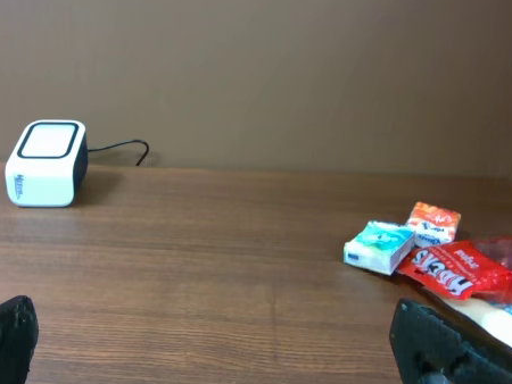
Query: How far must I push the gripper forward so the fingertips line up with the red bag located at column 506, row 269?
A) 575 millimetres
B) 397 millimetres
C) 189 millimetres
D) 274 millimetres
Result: C
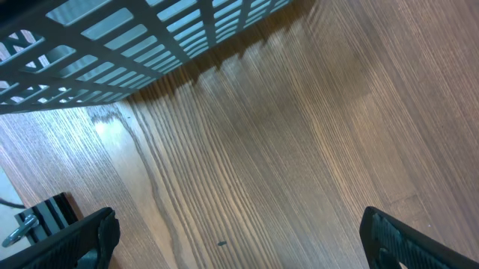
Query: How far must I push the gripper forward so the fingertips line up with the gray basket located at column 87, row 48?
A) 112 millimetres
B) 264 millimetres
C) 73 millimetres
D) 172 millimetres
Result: C
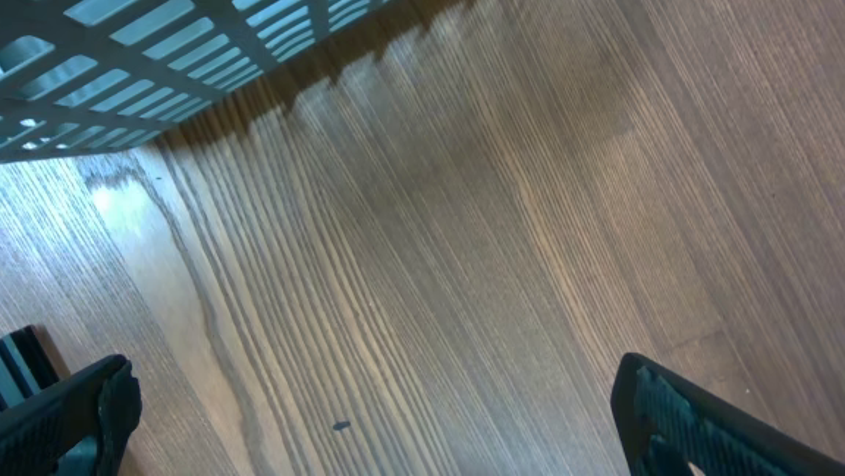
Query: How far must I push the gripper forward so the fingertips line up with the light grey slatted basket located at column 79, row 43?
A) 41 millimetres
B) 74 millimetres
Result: B
